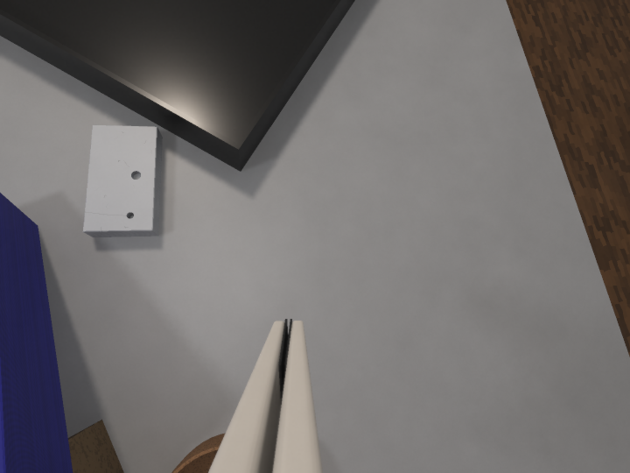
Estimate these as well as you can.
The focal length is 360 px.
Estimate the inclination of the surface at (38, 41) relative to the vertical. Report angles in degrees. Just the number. 1
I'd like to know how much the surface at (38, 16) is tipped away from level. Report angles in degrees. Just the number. 0
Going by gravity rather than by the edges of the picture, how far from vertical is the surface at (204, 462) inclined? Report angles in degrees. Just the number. 90
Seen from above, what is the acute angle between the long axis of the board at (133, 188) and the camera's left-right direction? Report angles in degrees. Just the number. 86
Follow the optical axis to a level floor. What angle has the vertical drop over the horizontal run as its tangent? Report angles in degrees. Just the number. 73
